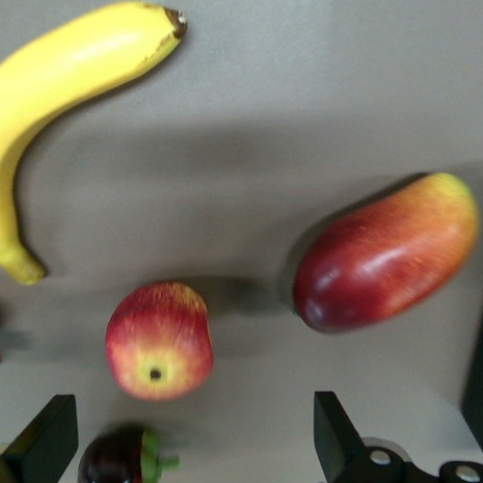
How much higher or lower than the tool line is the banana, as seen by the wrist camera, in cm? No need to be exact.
Target offset 16 centimetres up.
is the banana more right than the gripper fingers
Nope.
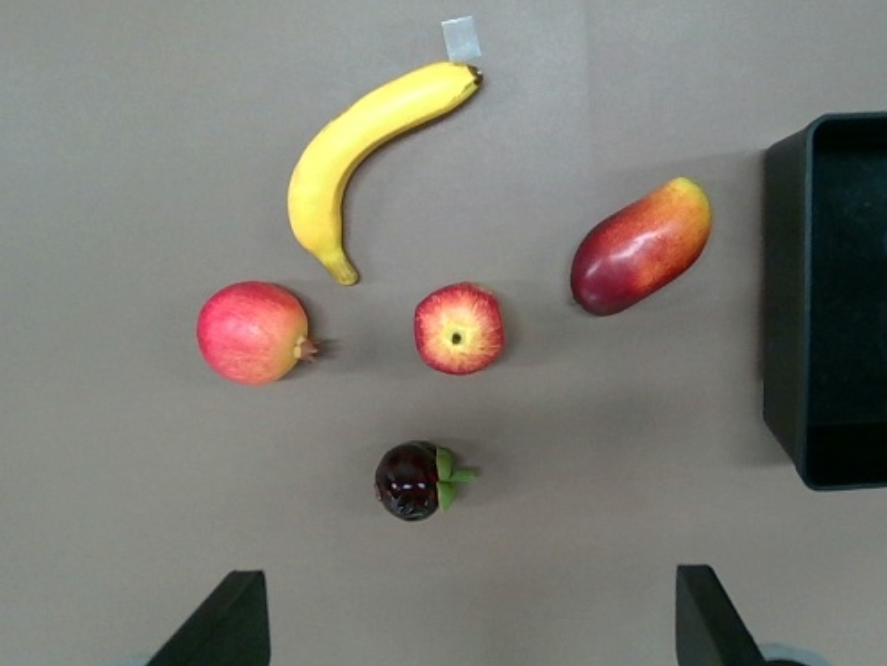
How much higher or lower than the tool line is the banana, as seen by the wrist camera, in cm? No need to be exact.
Target offset 19 centimetres up.
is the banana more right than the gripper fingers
Nope.
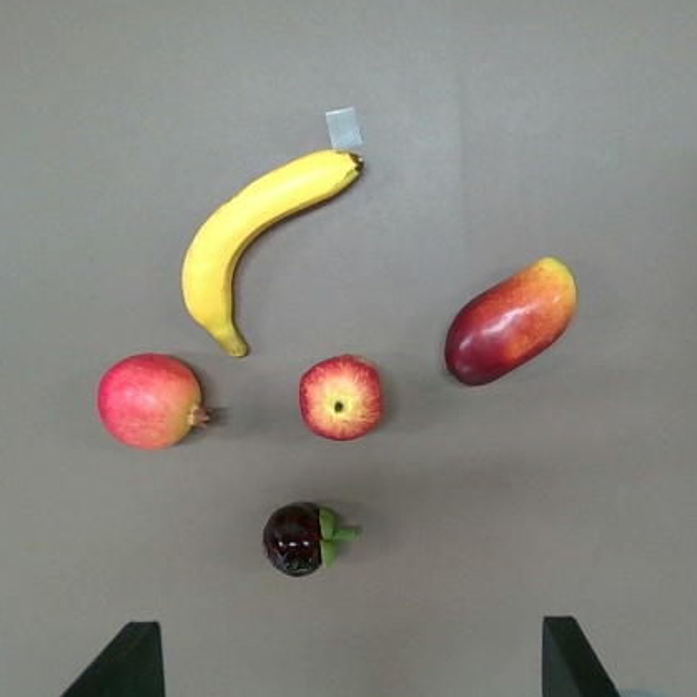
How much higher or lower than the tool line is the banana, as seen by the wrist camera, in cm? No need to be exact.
Target offset 20 centimetres up.
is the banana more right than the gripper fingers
Nope.
